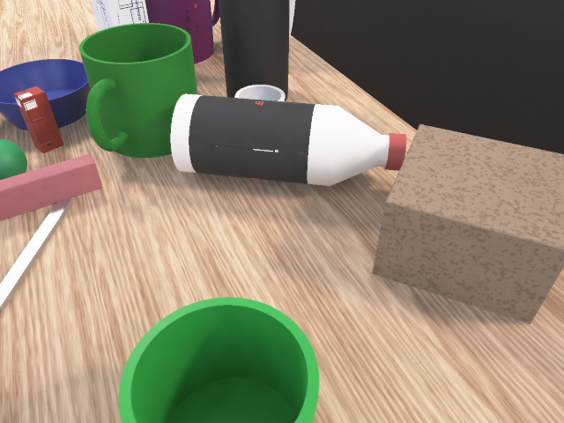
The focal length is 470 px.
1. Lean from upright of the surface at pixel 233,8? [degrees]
0 degrees.
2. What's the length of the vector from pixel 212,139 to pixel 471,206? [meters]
0.197 meters.
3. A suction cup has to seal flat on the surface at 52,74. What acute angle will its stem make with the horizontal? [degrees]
21 degrees.
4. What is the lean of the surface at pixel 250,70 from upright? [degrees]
0 degrees.
